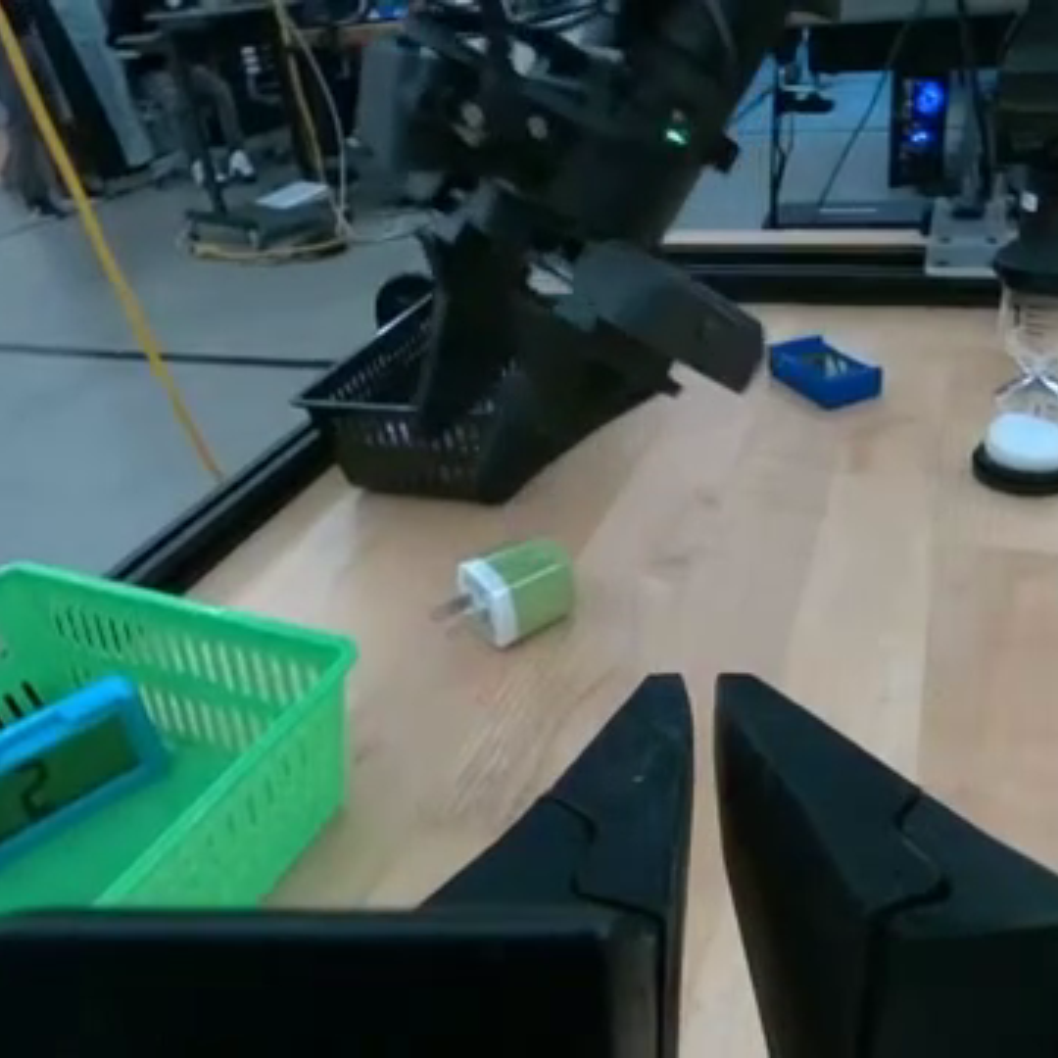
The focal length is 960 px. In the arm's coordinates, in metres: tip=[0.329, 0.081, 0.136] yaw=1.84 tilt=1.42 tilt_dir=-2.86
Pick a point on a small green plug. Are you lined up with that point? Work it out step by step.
Small green plug: pixel (518, 598)
Spot straight below the gripper: below the picture
Offset right in the picture ≈ -0.052 m
Offset up in the picture ≈ 0.203 m
Picture right, in the arm's axes = (cos(yaw), sin(yaw)) = (cos(1.84), sin(1.84)) = (-0.266, 0.964)
Picture up, in the arm's axes = (-sin(yaw), cos(yaw)) = (-0.964, -0.266)
Move = offset right · picture right + offset up · picture up = -0.052 · (-0.266, 0.964) + 0.203 · (-0.964, -0.266) = (-0.182, -0.104) m
Goal = tip + move = (0.329, 0.081) + (-0.182, -0.104) = (0.147, -0.023) m
Length of the move = √((-0.182)² + (-0.104)²) = 0.210 m
Lined up (within 0.02 m)? 0.210 ≥ 0.02, so no
